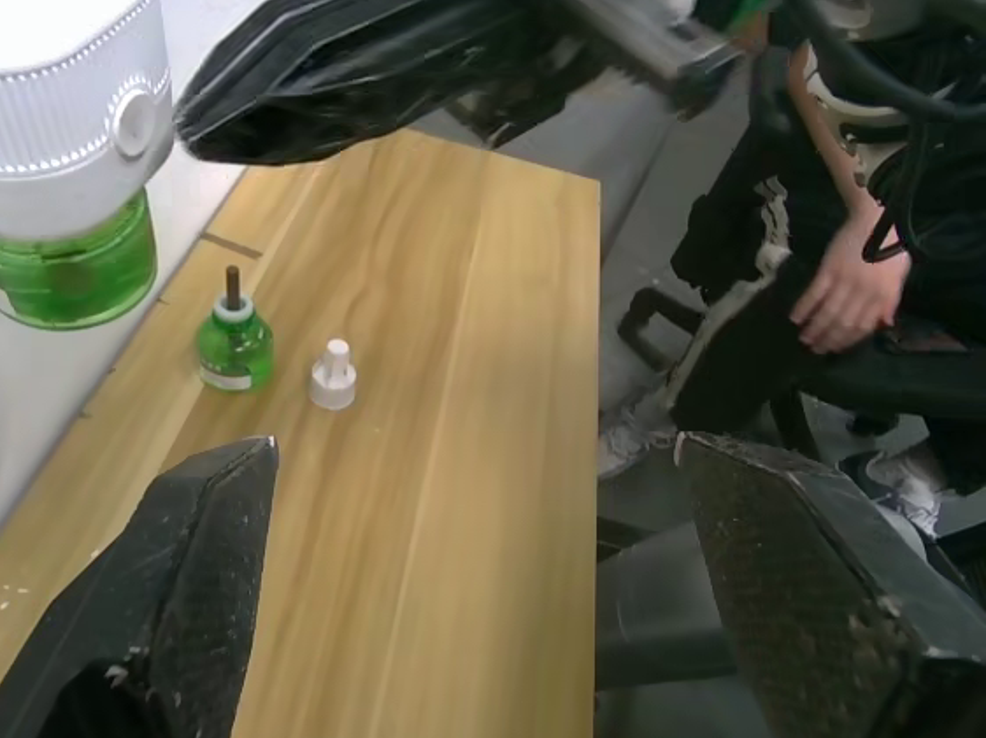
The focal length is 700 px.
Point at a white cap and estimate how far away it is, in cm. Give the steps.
Position in the image: (330, 374)
Opposite edges: (311, 375), (355, 375)
Size in the image = 355 - 311 = 44 px
Actual size ≈ 2.5 cm
Distance from the camera = focal length · actual size / size in the image = 700 · 2.5 / 44 = 39.8 cm
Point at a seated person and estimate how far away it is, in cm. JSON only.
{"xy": [848, 281], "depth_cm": 78.9}
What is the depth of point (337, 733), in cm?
29.0
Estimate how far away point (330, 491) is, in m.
0.365
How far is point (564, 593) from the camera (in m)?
0.349
